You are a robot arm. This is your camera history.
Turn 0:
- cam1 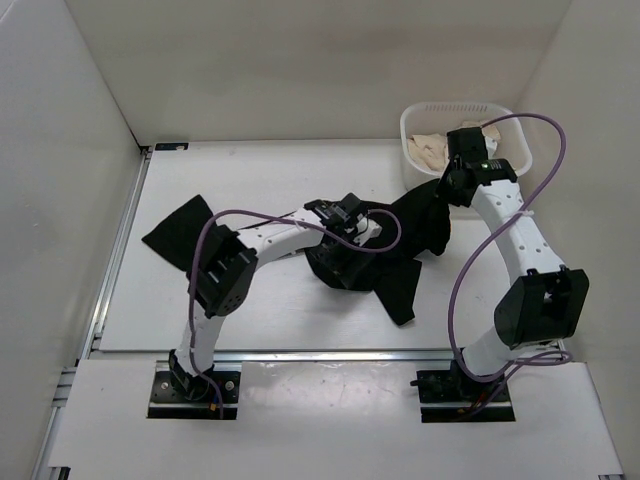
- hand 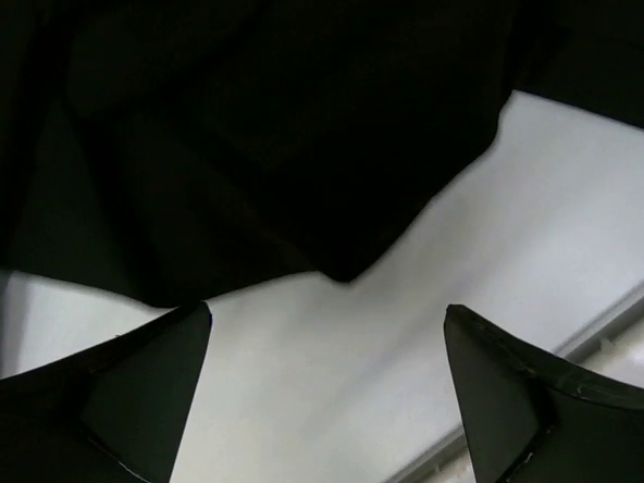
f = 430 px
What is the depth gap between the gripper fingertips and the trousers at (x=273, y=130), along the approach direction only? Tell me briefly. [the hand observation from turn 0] About 0.055m.
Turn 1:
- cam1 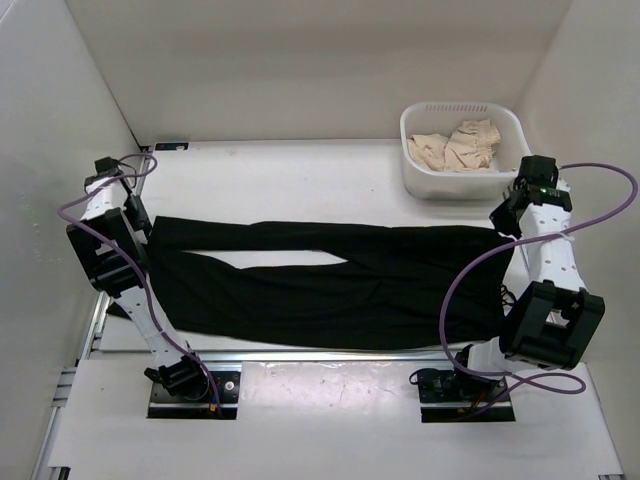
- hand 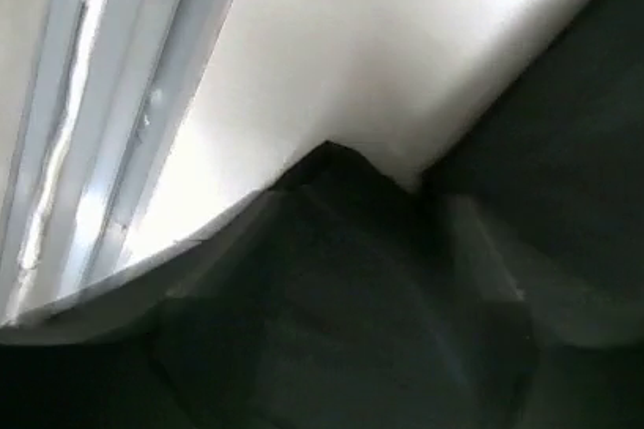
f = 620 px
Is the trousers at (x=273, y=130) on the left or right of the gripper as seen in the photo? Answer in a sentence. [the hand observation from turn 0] Pretty sure it's left.
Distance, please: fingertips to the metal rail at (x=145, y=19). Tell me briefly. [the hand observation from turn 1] About 0.093m.
